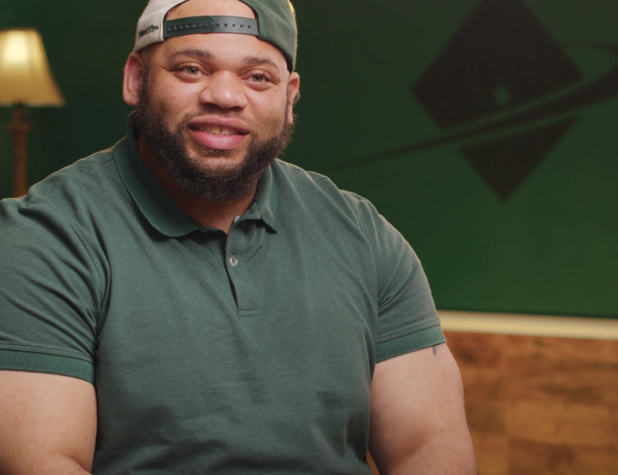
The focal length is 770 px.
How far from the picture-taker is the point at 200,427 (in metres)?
1.17

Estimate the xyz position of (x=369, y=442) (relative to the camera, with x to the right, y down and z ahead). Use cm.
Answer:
(11, 39, 146)

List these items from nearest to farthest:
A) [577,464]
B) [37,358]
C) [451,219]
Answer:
[37,358] < [577,464] < [451,219]

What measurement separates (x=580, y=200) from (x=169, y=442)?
6.44 feet

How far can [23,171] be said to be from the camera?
307 centimetres

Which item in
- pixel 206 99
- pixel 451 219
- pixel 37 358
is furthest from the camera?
pixel 451 219

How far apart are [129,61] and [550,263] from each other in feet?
5.87

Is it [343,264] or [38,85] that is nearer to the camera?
[343,264]

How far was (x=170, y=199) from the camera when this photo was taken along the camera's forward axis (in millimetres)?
1314

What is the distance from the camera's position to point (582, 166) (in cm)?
268

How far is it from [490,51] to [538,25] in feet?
0.59

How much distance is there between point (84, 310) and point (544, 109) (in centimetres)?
202

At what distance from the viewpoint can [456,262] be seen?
283 centimetres

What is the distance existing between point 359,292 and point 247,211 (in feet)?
0.81

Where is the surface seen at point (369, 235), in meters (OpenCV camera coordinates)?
(0.12, 0.00, 1.48)

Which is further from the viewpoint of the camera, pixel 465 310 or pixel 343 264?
pixel 465 310

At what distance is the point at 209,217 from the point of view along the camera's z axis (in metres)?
1.38

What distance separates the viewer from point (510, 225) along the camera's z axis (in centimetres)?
277

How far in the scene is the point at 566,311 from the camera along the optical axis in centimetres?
273

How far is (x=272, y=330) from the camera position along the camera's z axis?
1.27 meters

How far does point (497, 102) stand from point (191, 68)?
167 cm

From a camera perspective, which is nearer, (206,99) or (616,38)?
(206,99)

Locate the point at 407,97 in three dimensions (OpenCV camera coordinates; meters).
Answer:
(0.36, -0.51, 2.86)
